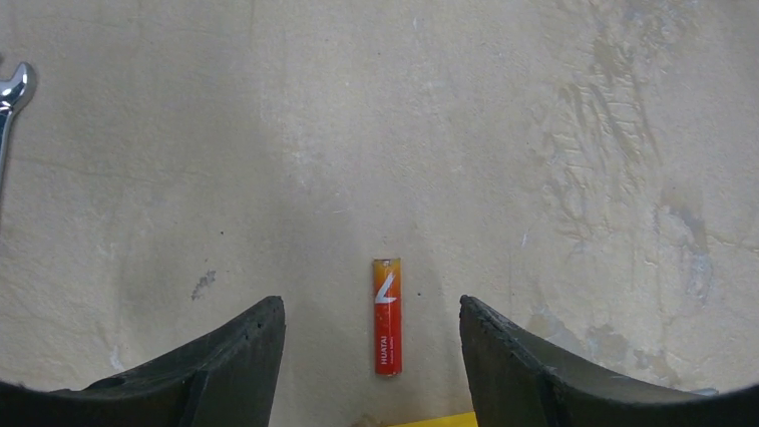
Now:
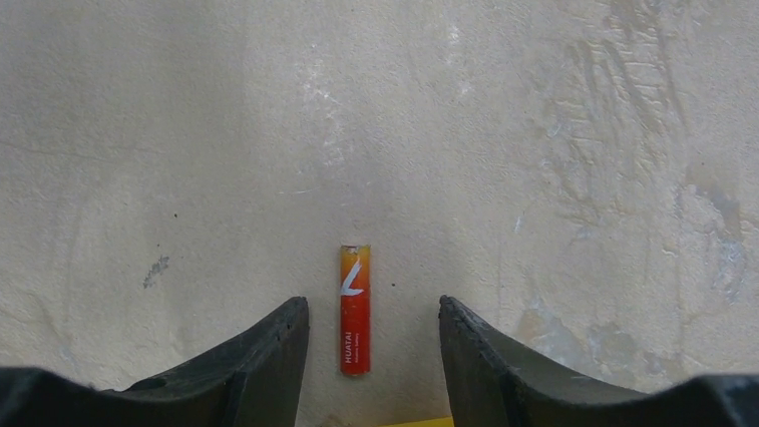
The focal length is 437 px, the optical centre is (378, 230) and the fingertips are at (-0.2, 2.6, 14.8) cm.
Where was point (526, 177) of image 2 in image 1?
[530, 199]
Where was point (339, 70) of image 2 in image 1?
[368, 105]
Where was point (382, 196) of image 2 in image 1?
[407, 216]
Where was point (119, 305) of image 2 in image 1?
[169, 316]
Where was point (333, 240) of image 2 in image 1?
[365, 254]
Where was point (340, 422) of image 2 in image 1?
[373, 420]
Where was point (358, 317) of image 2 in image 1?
[392, 322]
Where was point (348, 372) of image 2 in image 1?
[383, 373]
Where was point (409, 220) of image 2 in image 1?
[431, 236]
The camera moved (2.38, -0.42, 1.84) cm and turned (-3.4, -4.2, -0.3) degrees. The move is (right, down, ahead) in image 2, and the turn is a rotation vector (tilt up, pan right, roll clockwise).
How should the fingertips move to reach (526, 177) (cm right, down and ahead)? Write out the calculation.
Same point in image 1: (530, 199)
Lens distortion: small
With the camera's turn undone = (530, 199) rotated by (3.4, 4.2, 0.3) degrees = (568, 172)
Shift in x = 568 − 526 = 42 px
Pixels from centre = 568 − 378 = 190 px
Depth = (focal length × move right − pixels from centre × move ahead) ÷ shift = (437 × 2.38 − 190 × 1.84) ÷ 42 = (1040.06 − 349.6) ÷ 42 = 690.46 ÷ 42 = 16.4 cm
Right of the camera = (x − centre x) × depth ÷ focal length = (526 − 378) × 16.4 ÷ 437 = 5.6 cm
Down from the camera = (y − centre y) × depth ÷ focal length = (177 − 230) × 16.4 ÷ 437 = -2.0 cm
From the fingertips = (right, down, depth) − fingertips = (5.6, -2.0, 16.4) − (-0.2, 2.6, 14.8) = (5.8, -4.6, 1.6) cm
If I closed now, would that point be between the fingertips? no
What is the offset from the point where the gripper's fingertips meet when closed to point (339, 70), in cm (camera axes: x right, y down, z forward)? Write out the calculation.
Same point in image 1: (368, 105)
Lens distortion: small
With the camera's turn undone = (368, 105) rotated by (3.4, 4.2, 0.3) degrees = (401, 76)
Shift in x = 401 − 339 = 62 px
Pixels from centre = 401 − 378 = 23 px
Depth = (focal length × move right − pixels from centre × move ahead) ÷ shift = (437 × 2.38 − 23 × 1.84) ÷ 62 = (1040.06 − 42.32) ÷ 62 = 997.74 ÷ 62 = 16.1 cm
Right of the camera = (x − centre x) × depth ÷ focal length = (339 − 378) × 16.1 ÷ 437 = -1.4 cm
Down from the camera = (y − centre y) × depth ÷ focal length = (70 − 230) × 16.1 ÷ 437 = -5.9 cm
From the fingertips = (right, down, depth) − fingertips = (-1.4, -5.9, 16.1) − (-0.2, 2.6, 14.8) = (-1.2, -8.5, 1.3) cm
If I closed now, would that point be between the fingertips? no
